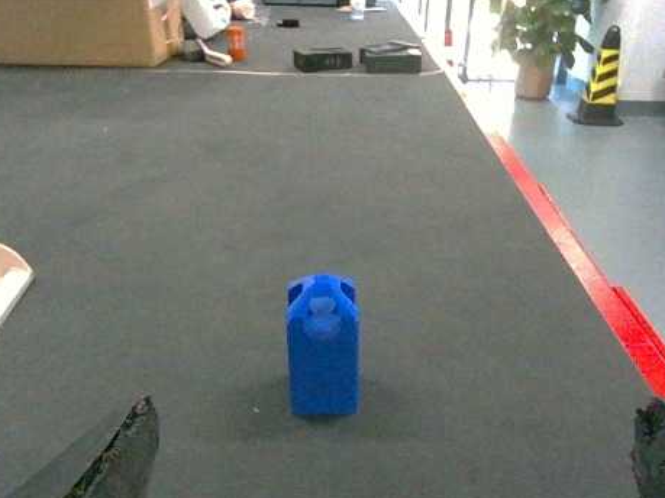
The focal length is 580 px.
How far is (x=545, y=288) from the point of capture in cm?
54.7

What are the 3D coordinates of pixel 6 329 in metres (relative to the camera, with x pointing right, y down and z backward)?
(-0.274, 0.068, -0.485)

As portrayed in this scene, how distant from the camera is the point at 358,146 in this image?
0.932 metres

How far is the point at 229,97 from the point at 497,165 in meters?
0.608

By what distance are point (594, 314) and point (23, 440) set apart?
45.7 centimetres

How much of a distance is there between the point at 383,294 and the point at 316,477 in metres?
0.223

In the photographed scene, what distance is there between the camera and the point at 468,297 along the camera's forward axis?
1.745ft

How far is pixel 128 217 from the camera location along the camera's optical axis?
27.12 inches

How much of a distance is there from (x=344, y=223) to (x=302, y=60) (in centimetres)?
89.6

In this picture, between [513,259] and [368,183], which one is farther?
[368,183]

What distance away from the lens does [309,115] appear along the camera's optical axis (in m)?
1.092

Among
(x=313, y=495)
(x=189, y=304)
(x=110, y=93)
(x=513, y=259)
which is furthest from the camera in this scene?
(x=110, y=93)

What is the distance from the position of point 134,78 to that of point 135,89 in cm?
10.6

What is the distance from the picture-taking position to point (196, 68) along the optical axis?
4.843 ft

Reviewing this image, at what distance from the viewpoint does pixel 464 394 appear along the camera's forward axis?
40.8 centimetres

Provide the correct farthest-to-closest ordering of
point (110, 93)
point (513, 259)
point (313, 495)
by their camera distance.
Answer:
point (110, 93), point (513, 259), point (313, 495)

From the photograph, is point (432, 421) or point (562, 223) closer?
point (432, 421)

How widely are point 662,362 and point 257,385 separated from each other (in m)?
0.314

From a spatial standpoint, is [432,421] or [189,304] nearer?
[432,421]

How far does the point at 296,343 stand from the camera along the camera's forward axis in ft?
1.171

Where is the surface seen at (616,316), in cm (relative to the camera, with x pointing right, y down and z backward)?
(25.0, 5.9, -50.3)

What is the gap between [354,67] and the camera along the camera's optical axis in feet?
4.948

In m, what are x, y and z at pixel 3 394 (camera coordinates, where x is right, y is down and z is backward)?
(-0.236, 0.105, -0.411)
